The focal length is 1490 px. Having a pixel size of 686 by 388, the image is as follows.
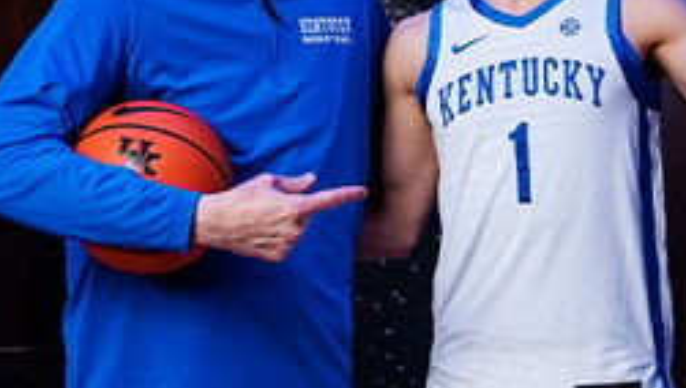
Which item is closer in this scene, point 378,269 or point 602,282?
point 602,282

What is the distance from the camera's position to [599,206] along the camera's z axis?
6.50 feet

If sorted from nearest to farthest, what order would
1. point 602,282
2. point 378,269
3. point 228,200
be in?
point 228,200, point 602,282, point 378,269

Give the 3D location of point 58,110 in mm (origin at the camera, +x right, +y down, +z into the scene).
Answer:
(-329, -97, 1752)

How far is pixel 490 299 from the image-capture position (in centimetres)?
199

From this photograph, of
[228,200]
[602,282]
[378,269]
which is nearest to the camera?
[228,200]

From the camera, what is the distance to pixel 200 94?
184 centimetres

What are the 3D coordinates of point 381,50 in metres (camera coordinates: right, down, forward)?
(0.05, -0.20, 2.12)

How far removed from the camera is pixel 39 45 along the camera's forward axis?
181 centimetres

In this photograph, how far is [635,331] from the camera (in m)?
1.99

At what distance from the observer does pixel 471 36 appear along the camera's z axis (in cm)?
205

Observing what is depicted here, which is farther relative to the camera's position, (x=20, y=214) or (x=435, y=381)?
(x=435, y=381)

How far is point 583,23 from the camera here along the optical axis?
2006 millimetres

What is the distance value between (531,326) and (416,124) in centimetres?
34

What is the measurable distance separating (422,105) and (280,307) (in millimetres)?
406

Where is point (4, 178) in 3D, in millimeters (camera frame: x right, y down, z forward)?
(-378, -17, 1690)

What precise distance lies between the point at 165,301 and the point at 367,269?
3.37 metres

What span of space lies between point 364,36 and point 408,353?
3282 millimetres

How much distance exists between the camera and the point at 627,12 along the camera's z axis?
201cm

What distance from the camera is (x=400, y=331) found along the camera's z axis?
5.19 metres

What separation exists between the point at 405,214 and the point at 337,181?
0.92ft

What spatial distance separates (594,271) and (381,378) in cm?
324

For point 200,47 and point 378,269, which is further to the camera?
point 378,269
